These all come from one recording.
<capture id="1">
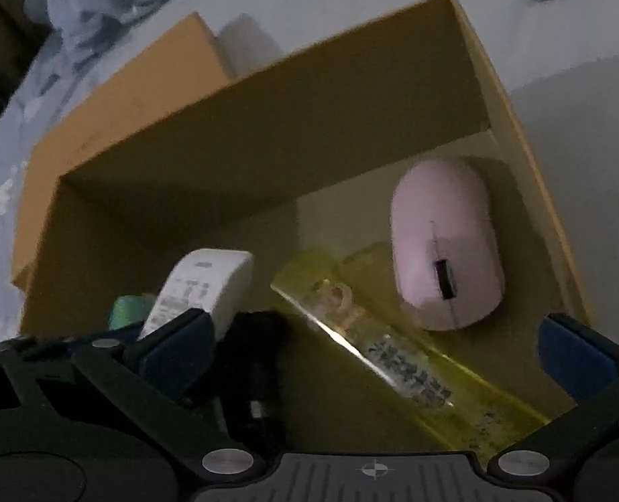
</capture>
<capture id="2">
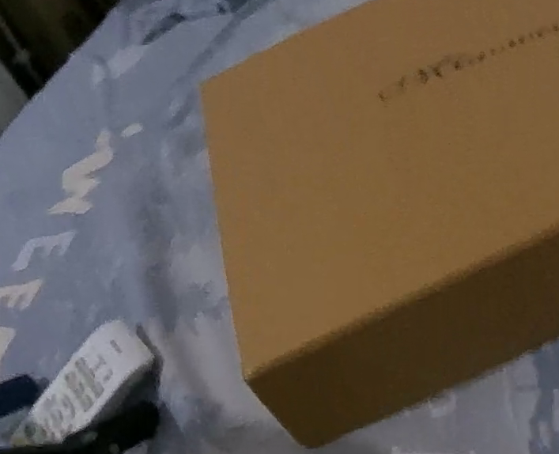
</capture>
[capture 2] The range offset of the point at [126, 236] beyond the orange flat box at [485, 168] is 17.5 cm.
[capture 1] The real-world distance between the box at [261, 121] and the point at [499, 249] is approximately 15.9 cm.
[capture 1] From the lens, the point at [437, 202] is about 27.2 cm away.
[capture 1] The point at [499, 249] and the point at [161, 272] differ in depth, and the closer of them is the point at [499, 249].
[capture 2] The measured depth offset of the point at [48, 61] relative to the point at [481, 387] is 103.6 cm.
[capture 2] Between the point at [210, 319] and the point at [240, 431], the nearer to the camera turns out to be the point at [240, 431].
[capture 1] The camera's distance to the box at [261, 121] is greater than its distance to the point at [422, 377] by 6.8 cm.
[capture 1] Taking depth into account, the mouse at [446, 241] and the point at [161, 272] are 23.7 cm apart.
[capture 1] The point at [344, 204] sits 34.1 cm from the camera.
